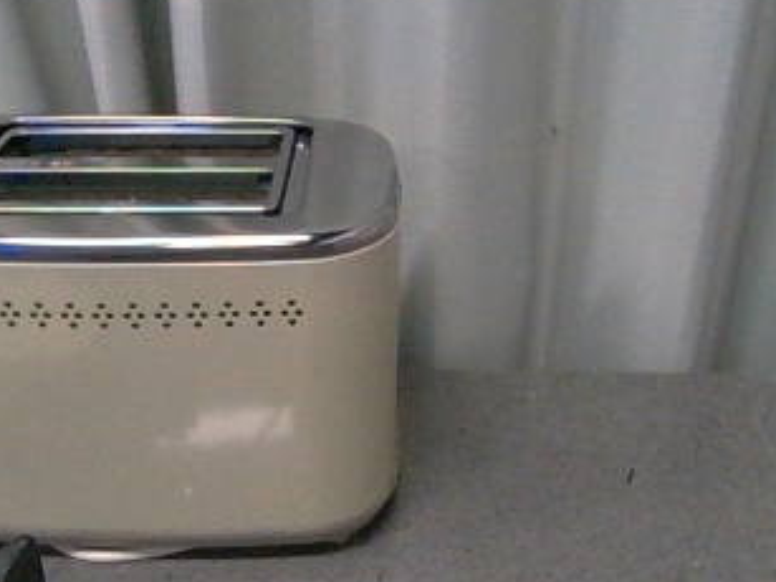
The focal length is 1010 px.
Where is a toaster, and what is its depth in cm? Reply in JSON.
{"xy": [132, 315], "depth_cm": 43.2}
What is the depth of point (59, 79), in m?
0.610
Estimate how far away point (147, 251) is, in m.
0.417
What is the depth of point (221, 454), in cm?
47.2
